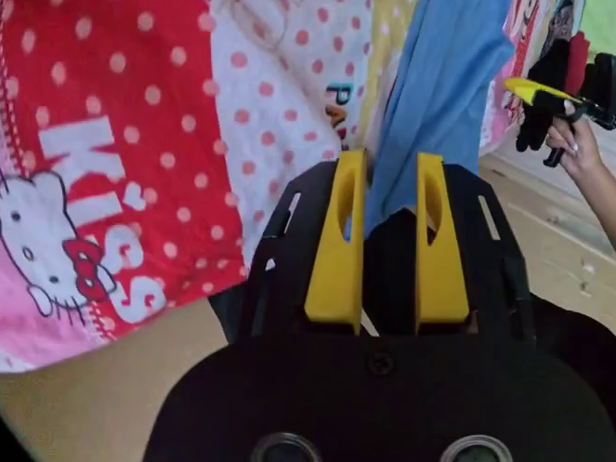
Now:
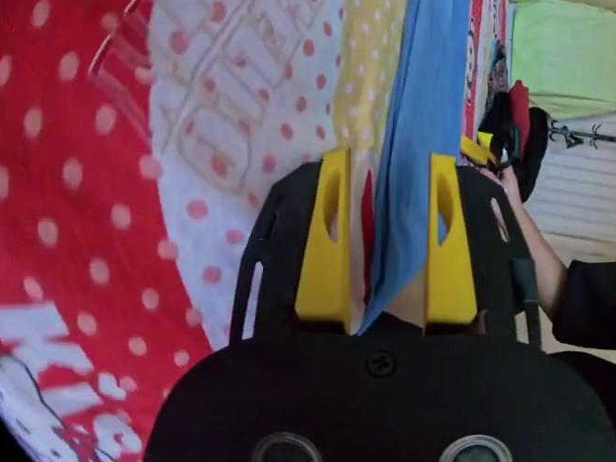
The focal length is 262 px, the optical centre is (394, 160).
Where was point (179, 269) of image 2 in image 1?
[217, 105]
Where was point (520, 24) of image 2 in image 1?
out of view
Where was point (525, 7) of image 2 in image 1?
out of view
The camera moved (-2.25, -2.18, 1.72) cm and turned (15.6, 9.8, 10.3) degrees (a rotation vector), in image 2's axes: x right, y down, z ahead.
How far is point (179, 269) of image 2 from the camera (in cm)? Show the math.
Same point in image 1: (217, 105)
Lens distortion: too large to triangulate
Depth by eye ≈ 7.4 cm
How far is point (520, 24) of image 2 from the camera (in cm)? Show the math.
Same point in image 1: out of view, so can't triangulate
Depth by eye ≈ 177.2 cm
